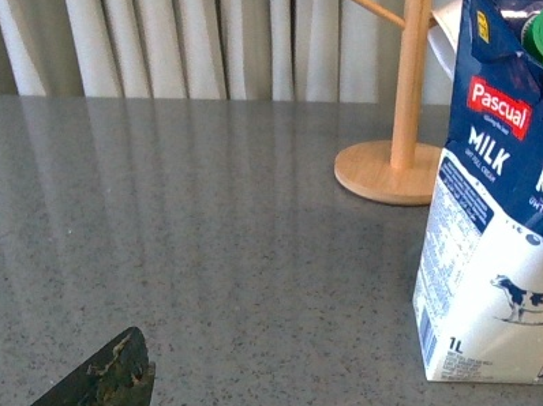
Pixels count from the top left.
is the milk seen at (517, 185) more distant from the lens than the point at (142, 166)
No

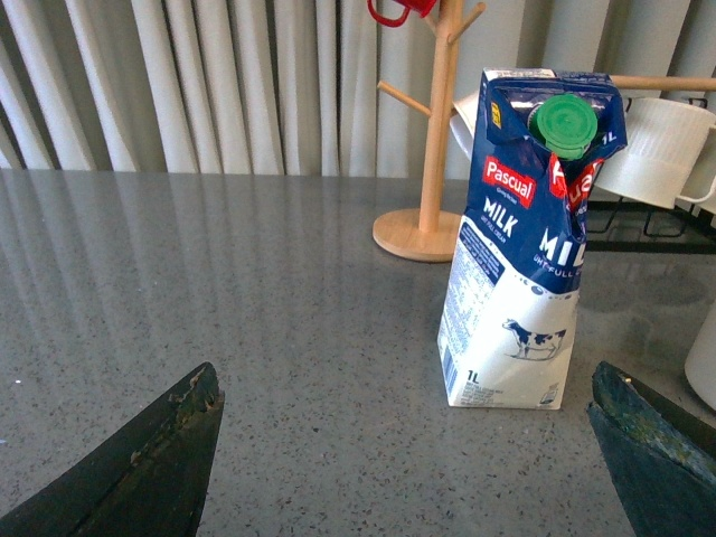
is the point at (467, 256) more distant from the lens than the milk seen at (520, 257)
Yes

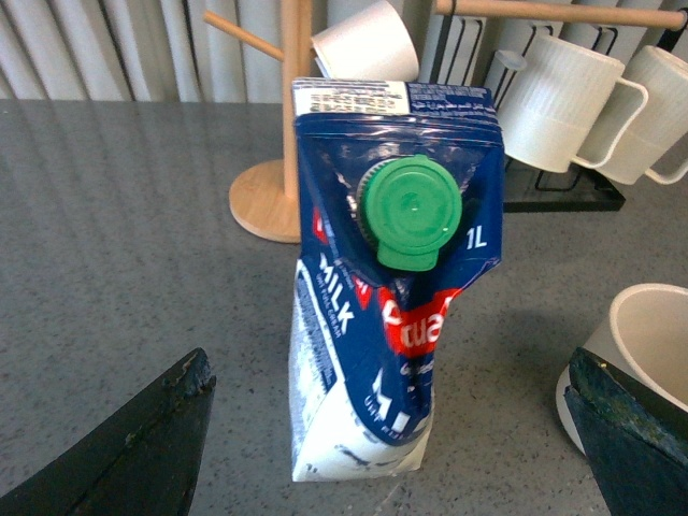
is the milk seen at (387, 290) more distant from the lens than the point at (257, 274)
No

